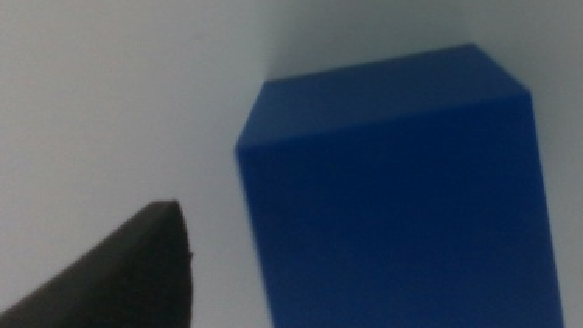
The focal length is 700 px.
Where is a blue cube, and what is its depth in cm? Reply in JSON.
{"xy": [401, 196], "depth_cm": 14.0}
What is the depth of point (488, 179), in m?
0.14
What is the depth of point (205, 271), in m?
0.19
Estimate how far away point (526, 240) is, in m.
0.14
